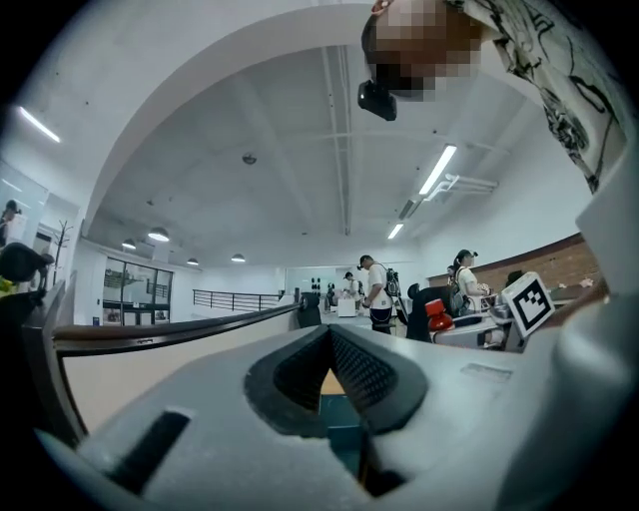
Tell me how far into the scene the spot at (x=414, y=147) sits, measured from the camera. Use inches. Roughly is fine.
81
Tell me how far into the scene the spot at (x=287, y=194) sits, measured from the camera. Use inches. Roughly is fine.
143
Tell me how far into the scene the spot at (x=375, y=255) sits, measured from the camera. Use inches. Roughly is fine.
221
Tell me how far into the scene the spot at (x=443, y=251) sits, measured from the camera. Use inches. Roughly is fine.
159
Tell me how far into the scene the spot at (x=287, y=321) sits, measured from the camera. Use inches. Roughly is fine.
46
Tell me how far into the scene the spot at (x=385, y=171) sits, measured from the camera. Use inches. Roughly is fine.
108
